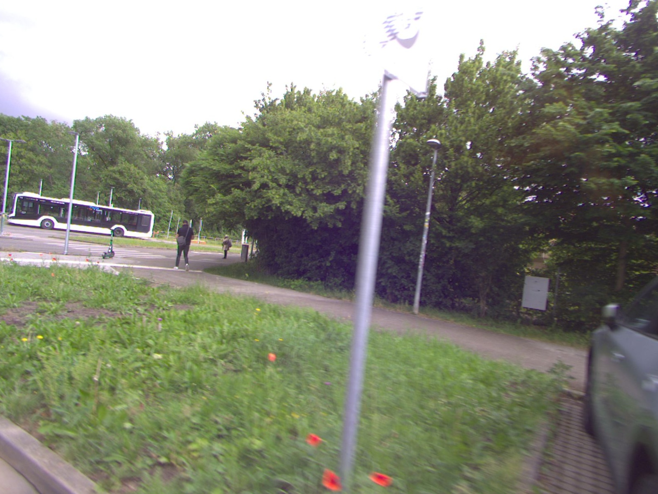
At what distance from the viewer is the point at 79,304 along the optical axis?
701cm

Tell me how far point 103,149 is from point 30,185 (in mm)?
13601

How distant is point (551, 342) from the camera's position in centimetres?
819

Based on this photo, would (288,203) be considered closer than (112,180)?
Yes

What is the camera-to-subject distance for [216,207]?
14.6 m

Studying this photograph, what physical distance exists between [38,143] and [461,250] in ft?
292

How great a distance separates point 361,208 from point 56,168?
88.6m

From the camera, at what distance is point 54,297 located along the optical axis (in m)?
6.85

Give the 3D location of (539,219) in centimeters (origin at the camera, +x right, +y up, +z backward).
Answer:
(464, 58, -874)

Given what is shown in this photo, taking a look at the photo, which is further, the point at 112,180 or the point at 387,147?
the point at 112,180

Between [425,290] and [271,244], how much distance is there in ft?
21.0

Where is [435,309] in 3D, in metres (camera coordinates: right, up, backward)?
(2.86, -1.61, -10.71)

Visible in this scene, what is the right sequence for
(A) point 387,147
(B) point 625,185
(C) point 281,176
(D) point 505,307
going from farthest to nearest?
(C) point 281,176
(D) point 505,307
(B) point 625,185
(A) point 387,147

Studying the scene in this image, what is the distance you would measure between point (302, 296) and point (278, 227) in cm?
314

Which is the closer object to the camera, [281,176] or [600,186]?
[600,186]

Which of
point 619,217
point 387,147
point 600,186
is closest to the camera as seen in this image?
point 387,147

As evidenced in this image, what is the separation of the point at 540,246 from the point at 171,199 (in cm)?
7615

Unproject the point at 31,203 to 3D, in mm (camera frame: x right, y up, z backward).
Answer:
(-26879, 3730, -38176)

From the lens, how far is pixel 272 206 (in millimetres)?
11081

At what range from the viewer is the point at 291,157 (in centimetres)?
1228

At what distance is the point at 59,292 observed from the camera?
749 cm

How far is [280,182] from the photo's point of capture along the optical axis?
36.8 feet

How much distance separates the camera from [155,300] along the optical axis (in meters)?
7.33
